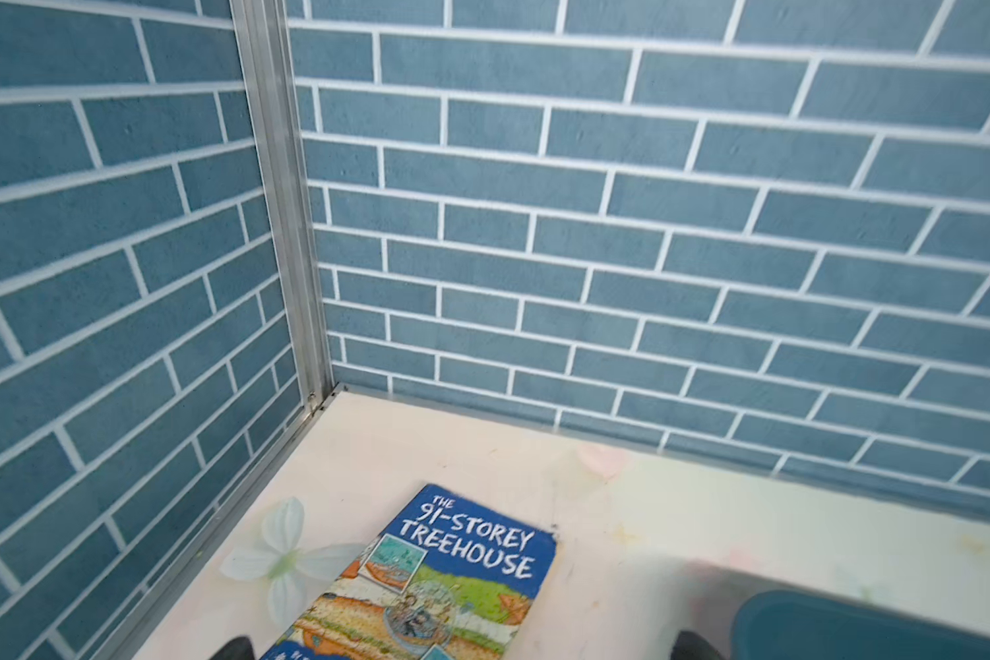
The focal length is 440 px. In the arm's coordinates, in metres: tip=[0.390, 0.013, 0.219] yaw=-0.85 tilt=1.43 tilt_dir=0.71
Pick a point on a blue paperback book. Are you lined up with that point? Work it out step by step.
Blue paperback book: at (426, 616)
Spot straight below the gripper: below the picture
Offset right in the picture ≈ -0.016 m
Offset up in the picture ≈ 0.115 m
Picture right, in the arm's axes = (cos(yaw), sin(yaw)) = (cos(-0.85), sin(-0.85)) = (0.660, -0.751)
Picture up, in the arm's axes = (-sin(yaw), cos(yaw)) = (0.751, 0.660)
Move = offset right × picture right + offset up × picture up = -0.016 × (0.660, -0.751) + 0.115 × (0.751, 0.660) = (0.076, 0.088) m
Target = tip + move = (0.390, 0.013) + (0.076, 0.088) = (0.466, 0.101) m
Distance to move = √(0.076² + 0.088²) = 0.116 m
Lined up (within 0.02 m)? 0.116 ≥ 0.02, so no
